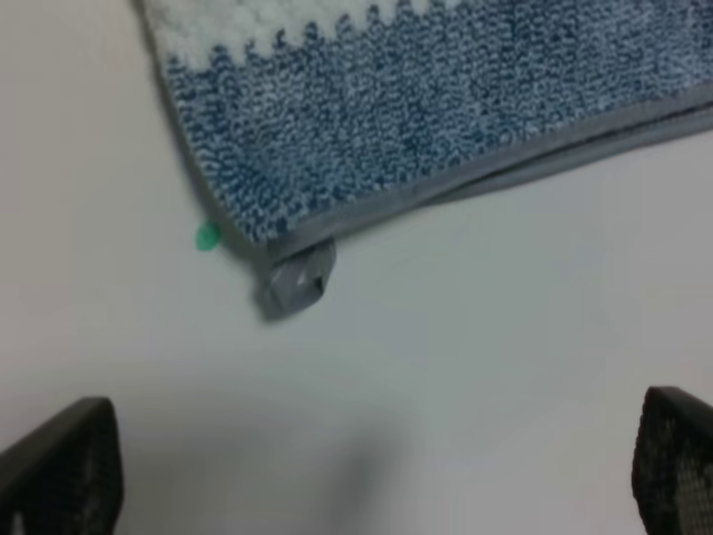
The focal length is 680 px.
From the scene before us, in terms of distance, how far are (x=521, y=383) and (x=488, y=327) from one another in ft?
0.094

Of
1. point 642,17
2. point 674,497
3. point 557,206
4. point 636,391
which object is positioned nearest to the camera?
point 674,497

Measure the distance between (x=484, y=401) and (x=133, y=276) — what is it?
0.408ft

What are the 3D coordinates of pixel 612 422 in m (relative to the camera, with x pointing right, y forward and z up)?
(0.096, 0.261, -0.059)

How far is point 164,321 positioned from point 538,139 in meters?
0.114

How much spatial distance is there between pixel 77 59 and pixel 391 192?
3.16 inches

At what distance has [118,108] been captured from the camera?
0.537 ft

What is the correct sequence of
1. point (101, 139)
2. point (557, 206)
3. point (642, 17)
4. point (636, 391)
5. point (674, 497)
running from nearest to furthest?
point (674, 497) < point (101, 139) < point (642, 17) < point (557, 206) < point (636, 391)

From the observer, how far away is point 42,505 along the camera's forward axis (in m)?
0.086

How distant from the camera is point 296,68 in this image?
0.529ft

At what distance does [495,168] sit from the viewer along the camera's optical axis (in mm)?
186

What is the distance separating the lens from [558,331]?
0.774ft

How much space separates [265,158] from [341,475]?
11.3 cm

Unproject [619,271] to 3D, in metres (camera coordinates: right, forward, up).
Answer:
(0.091, 0.237, -0.001)

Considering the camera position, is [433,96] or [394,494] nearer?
[433,96]

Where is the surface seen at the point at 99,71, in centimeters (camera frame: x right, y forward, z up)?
(-6.0, 16.0, 4.6)

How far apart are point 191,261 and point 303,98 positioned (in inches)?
2.09

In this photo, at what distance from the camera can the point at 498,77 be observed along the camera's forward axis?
18.0 centimetres

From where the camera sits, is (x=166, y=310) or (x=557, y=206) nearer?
(x=166, y=310)

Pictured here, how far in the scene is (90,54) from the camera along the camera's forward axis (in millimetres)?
158

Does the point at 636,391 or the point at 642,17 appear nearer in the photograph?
the point at 642,17

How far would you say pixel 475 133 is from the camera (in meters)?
0.183

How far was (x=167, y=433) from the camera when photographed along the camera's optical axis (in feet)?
0.640
